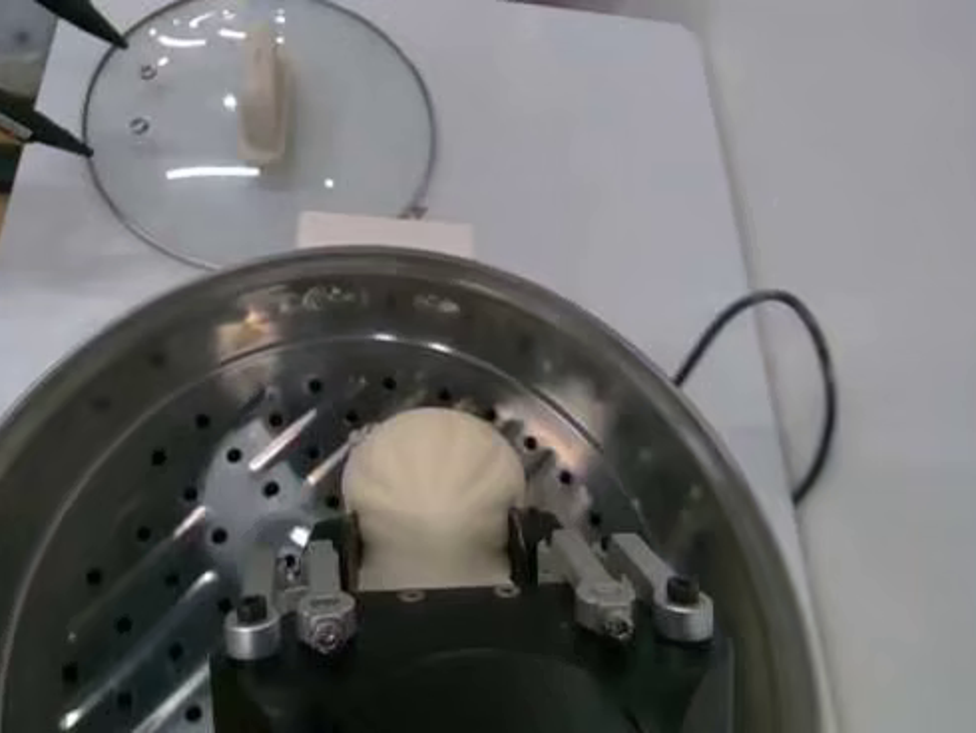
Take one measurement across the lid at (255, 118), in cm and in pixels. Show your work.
Real size ≈ 27.8 cm
Edges: (91, 165), (417, 73)
Apparent size = √((417 - 91)² + (165 - 73)²) = 339 px
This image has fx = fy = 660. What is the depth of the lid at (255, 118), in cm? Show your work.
Depth = focal length · real size / apparent size = 660 · 27.8 / 339 = 54.1 cm
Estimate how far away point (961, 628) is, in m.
0.370
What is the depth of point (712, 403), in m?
0.509
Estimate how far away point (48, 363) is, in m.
0.446
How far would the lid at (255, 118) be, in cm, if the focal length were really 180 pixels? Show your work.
Depth = focal length · real size / apparent size = 180 · 27.8 / 339 = 14.8 cm
